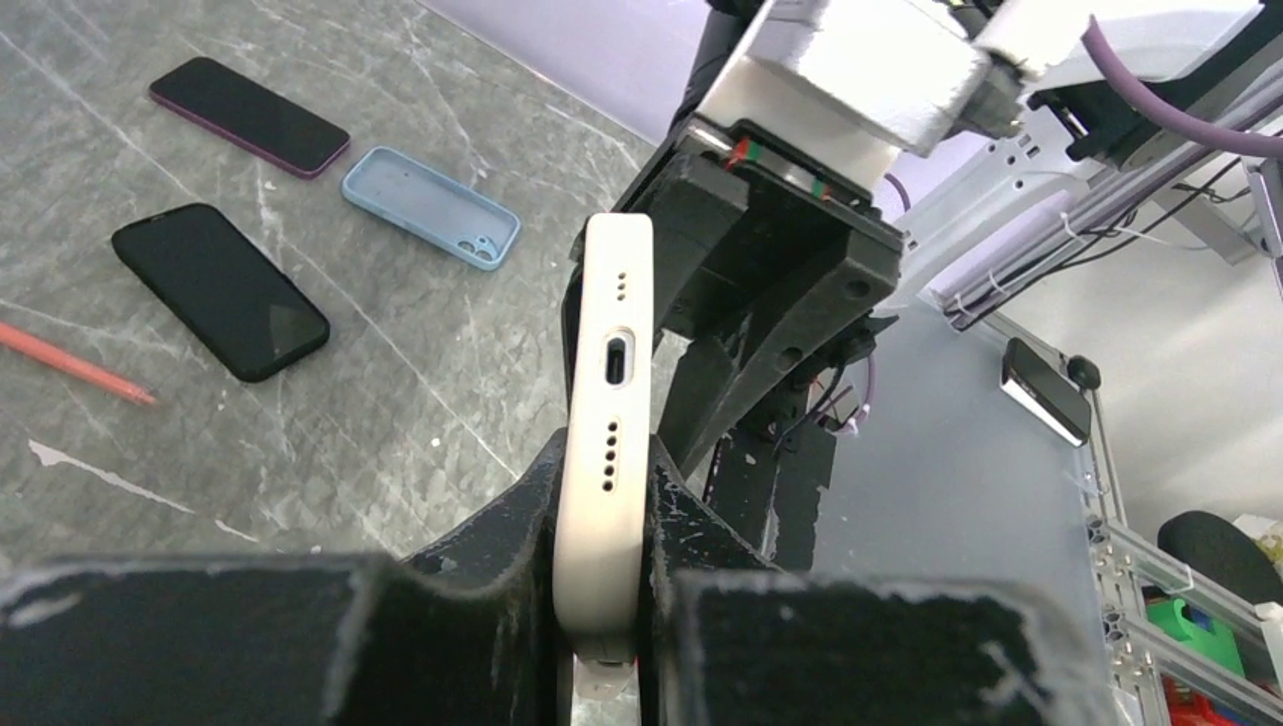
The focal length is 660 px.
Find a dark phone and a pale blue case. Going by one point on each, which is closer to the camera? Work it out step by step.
Dark phone: pixel (1035, 384), depth: about 87.8 cm
Pale blue case: pixel (394, 188), depth: about 60.0 cm
Depths: 60.0 < 87.8
Answer: pale blue case
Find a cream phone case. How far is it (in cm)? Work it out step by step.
Position in the image: (607, 446)
Opposite edges: (567, 442), (649, 447)
Size in the image = sqrt((649 - 567)^2 + (447 - 442)^2) = 82 px
True size: about 1.2 cm
Distance from the camera = focal length * true size / size in the image = 660 * 1.2 / 82 = 9.7 cm
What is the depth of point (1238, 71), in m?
0.360
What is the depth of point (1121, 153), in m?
0.418
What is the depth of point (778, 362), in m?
0.218
